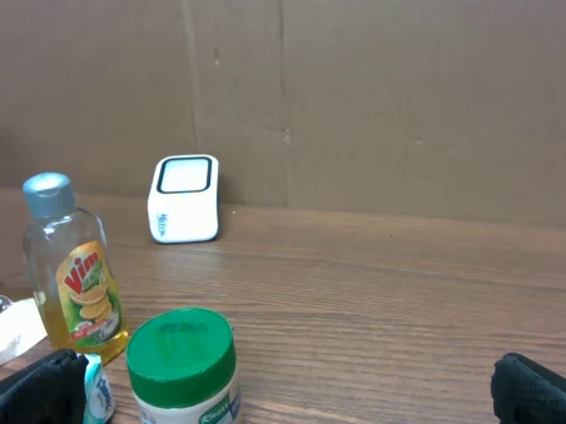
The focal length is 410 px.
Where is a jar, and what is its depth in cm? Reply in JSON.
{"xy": [182, 352], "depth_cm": 24.6}
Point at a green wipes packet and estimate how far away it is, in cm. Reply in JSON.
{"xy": [98, 413], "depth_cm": 28.1}
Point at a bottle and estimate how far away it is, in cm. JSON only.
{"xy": [75, 292], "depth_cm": 31.1}
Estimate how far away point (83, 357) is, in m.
0.282
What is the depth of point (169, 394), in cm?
22.9
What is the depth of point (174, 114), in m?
0.641
